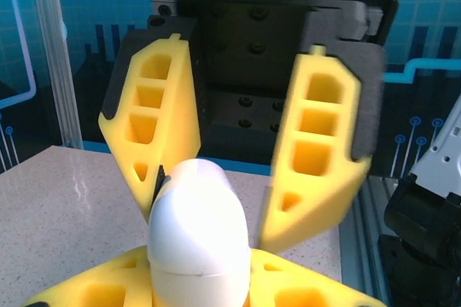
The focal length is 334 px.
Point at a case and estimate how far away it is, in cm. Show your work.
Location: (197, 224)
Endpoints: (148, 255), (250, 255)
Size in the image = 250 − 148 = 102 px
Real size ≈ 2.0 cm
Distance from the camera = focal length × real size / size in the image = 334 × 2.0 / 102 = 6.5 cm
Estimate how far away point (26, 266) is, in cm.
47.2
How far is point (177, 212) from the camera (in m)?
0.06
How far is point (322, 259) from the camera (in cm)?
47.0
